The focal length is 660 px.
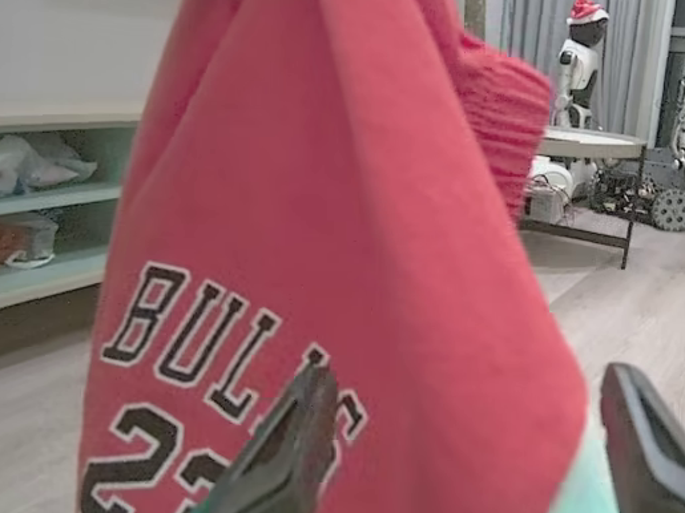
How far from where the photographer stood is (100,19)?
1.939 meters

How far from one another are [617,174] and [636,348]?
6.490 ft

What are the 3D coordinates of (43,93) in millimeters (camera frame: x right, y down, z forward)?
(-741, -407, 1846)

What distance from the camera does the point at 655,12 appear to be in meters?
3.429

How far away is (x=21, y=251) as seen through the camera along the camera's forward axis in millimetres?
1623

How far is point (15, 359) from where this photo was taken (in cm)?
159.2

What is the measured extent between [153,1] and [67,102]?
1.560ft

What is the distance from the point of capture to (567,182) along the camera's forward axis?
3.220 meters

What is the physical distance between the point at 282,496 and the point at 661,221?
10.942ft

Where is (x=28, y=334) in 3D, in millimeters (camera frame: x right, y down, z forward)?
(-736, 190, 1734)

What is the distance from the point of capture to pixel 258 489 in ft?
0.310

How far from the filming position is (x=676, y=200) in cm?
301.5

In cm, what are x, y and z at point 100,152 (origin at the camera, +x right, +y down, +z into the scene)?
(-55.9, -24.2, 170.3)

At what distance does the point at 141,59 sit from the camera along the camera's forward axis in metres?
2.043

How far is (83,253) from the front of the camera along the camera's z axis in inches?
67.58
